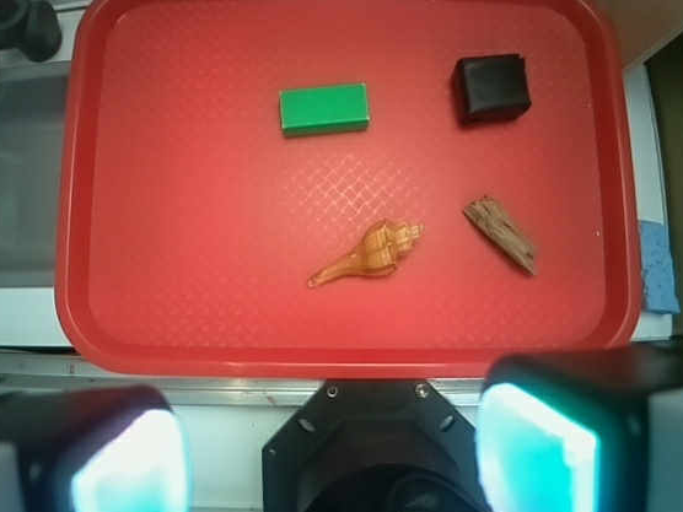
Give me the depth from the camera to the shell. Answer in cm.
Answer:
approx. 27 cm
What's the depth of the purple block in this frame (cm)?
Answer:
no purple block in view
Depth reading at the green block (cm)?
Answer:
approx. 29 cm
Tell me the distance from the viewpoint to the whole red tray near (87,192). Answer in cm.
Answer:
approx. 29 cm
